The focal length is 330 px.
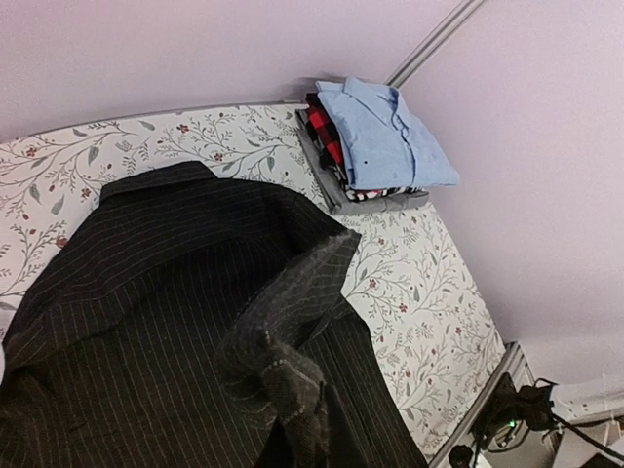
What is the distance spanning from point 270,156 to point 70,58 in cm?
35.0

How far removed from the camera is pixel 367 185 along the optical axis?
51.6 centimetres

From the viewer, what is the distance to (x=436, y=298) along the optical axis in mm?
606

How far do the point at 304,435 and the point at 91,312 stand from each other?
312 millimetres

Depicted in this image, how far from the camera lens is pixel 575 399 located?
15.79 inches

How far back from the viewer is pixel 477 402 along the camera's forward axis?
1.789 feet

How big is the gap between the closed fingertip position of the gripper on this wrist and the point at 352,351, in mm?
386

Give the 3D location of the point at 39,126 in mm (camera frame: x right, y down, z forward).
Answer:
(-389, -149, 355)

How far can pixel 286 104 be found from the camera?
63.0 centimetres

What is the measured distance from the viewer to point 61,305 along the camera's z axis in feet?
0.870

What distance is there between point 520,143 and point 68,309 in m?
0.808

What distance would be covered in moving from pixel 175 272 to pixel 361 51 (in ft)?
1.802

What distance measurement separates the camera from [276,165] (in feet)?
1.791

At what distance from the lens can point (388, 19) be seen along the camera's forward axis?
0.543 meters

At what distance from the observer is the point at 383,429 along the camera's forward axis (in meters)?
0.413

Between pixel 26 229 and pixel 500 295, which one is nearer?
pixel 26 229

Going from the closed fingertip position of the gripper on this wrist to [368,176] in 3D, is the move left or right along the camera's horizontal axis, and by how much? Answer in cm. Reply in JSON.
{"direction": "right", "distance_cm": 9.2}

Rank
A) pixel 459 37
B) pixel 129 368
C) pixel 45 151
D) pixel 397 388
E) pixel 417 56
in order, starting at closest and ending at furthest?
1. pixel 129 368
2. pixel 45 151
3. pixel 397 388
4. pixel 459 37
5. pixel 417 56

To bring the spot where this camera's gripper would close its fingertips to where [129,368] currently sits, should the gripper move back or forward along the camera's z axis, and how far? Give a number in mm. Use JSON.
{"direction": "forward", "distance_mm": 207}

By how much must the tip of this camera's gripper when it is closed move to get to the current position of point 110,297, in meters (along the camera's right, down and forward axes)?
(-0.209, 0.020, 0.209)

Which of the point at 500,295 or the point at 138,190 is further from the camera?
the point at 500,295

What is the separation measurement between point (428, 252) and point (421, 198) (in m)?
0.113

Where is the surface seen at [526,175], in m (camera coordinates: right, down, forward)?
(0.464, -0.115, 0.602)

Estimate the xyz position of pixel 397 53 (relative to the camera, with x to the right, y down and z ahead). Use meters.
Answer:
(0.203, -0.407, 0.675)

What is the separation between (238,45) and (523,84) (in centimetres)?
56.6

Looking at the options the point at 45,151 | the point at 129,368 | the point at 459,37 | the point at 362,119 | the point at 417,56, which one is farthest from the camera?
the point at 417,56

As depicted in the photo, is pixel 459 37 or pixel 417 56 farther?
pixel 417 56
